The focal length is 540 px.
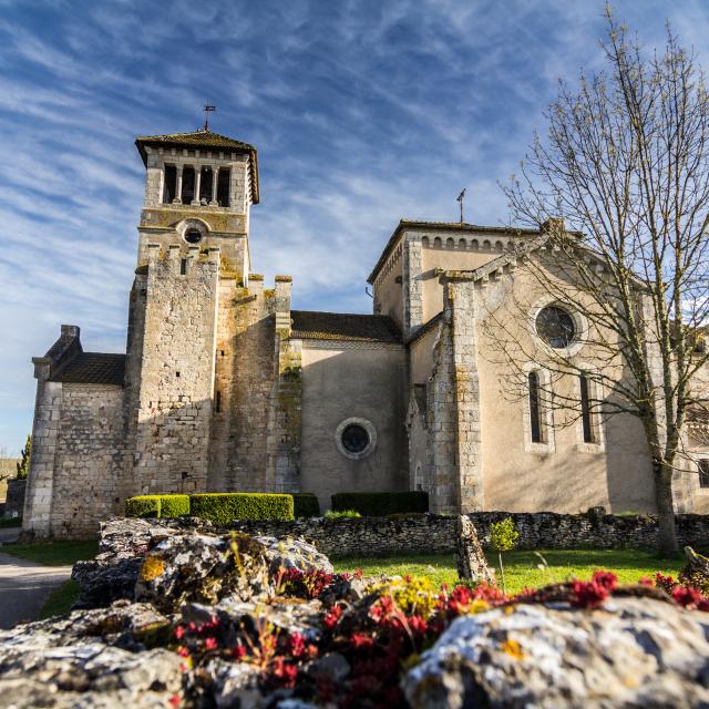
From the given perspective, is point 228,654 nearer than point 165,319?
Yes

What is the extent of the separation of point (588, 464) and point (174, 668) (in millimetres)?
17648

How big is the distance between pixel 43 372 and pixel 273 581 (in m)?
20.3

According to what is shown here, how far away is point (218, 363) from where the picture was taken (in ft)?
76.9

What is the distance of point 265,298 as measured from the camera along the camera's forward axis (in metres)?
24.4

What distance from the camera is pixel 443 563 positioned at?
12.9 metres

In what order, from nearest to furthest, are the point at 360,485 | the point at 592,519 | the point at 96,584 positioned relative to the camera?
the point at 96,584, the point at 592,519, the point at 360,485

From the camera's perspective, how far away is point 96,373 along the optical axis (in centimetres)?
2300

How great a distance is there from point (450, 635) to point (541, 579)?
26.3ft

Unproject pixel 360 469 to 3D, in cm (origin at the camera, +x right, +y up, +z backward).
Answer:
(25, -472, -2242)

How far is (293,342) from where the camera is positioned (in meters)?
23.2

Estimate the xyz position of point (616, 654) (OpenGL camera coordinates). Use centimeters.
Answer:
(129, -147, -267)

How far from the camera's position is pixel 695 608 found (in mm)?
3590

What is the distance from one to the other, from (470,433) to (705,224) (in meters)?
8.51

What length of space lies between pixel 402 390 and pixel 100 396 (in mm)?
12731

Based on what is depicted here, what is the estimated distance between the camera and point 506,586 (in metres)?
9.30

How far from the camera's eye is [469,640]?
2.74 meters

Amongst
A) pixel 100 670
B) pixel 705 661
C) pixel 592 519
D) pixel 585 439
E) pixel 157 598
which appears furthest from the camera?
pixel 585 439

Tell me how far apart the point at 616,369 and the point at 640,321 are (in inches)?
108

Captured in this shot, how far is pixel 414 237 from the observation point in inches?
1014

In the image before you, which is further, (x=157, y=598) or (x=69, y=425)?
(x=69, y=425)

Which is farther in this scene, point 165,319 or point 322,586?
point 165,319

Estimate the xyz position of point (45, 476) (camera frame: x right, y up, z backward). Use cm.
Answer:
(-1206, -479, -2128)
